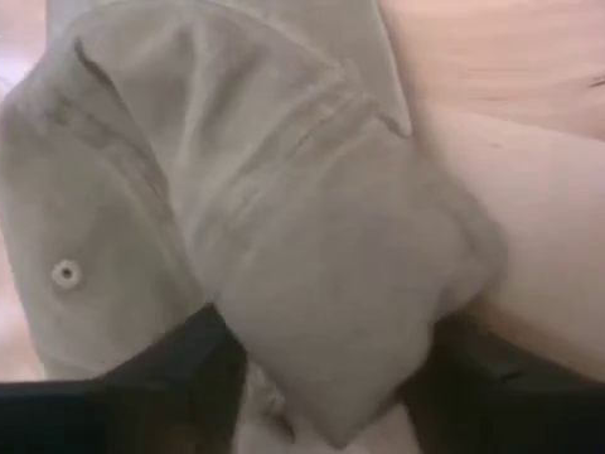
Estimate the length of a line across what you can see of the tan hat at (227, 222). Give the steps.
Actual size ≈ 13.7 cm
Endpoints: (1, 222), (489, 222)
Size in the image = 489 − 1 = 488 px
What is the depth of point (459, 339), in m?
0.073
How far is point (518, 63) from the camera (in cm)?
9.4
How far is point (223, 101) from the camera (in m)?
0.093
